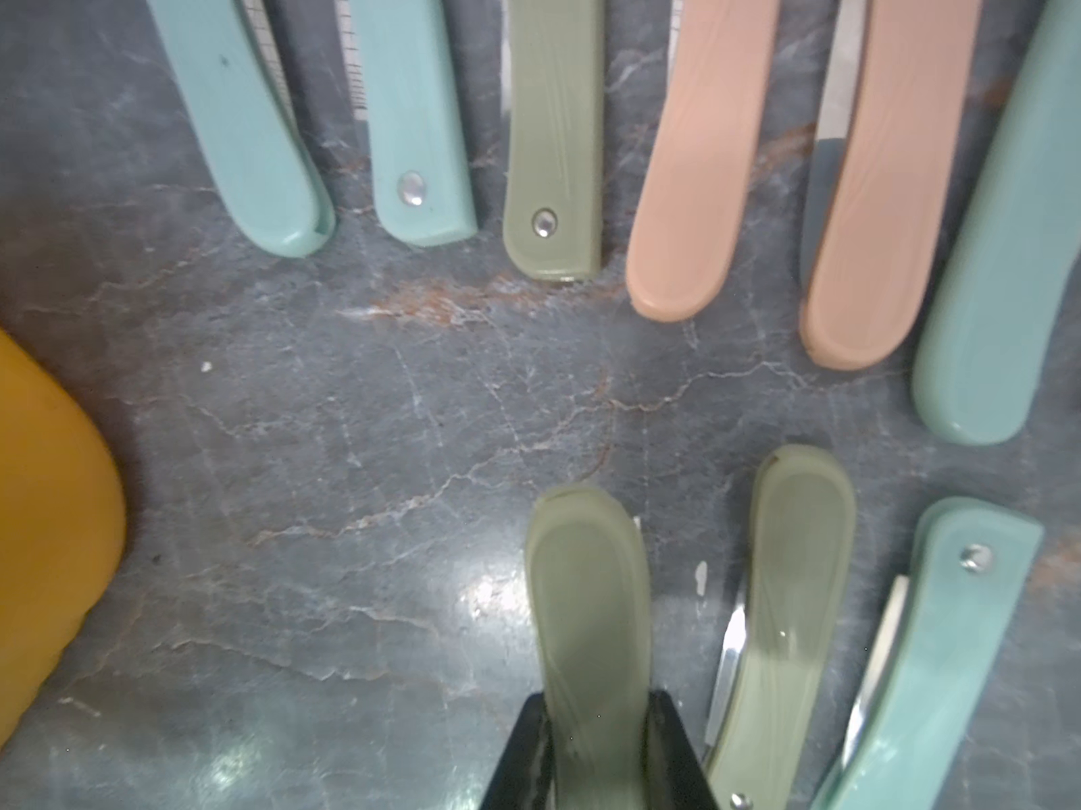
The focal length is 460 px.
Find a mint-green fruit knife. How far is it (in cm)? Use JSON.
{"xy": [554, 63], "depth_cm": 9.7}
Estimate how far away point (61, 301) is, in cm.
12.7
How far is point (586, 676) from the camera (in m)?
0.09
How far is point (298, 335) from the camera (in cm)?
12.1
